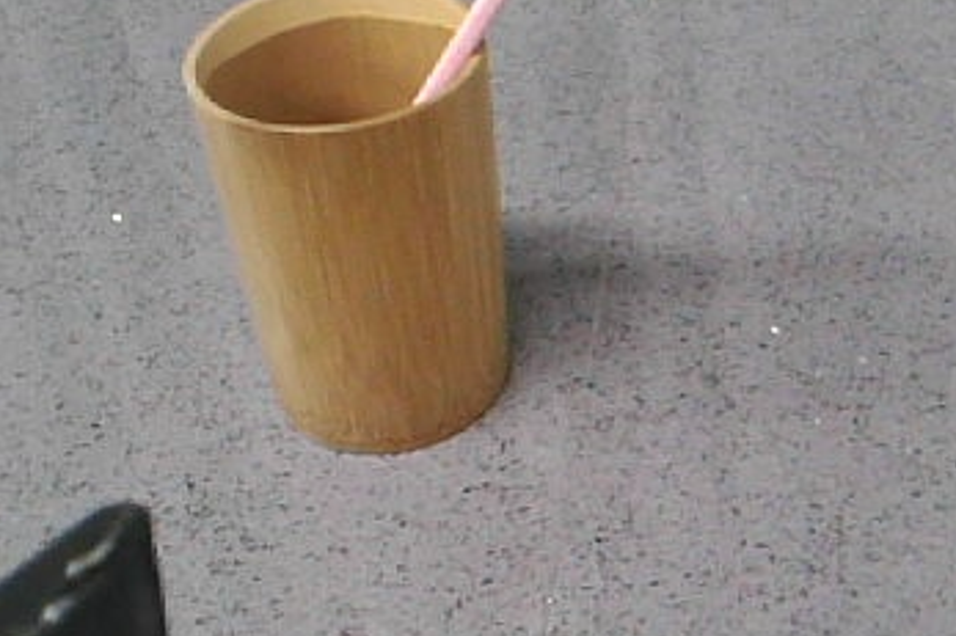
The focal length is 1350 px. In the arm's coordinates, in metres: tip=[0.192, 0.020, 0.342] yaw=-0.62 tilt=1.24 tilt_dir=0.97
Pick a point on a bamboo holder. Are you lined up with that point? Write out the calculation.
Bamboo holder: pixel (362, 213)
Going straight down, the gripper lands: below the picture
Error right in the picture ≈ -0.079 m
Error up in the picture ≈ 0.211 m
Picture right, in the arm's axes = (cos(yaw), sin(yaw)) = (cos(-0.62), sin(-0.62)) = (0.814, -0.581)
Picture up, in the arm's axes = (-sin(yaw), cos(yaw)) = (0.581, 0.814)
Move = error right × picture right + error up × picture up = -0.079 × (0.814, -0.581) + 0.211 × (0.581, 0.814) = (0.058, 0.218) m
Target = tip + move = (0.192, 0.020) + (0.058, 0.218) = (0.250, 0.238) m
Distance to move = √(0.058² + 0.218²) = 0.226 m
Lined up (within 0.02 m)? 0.226 ≥ 0.02, so no
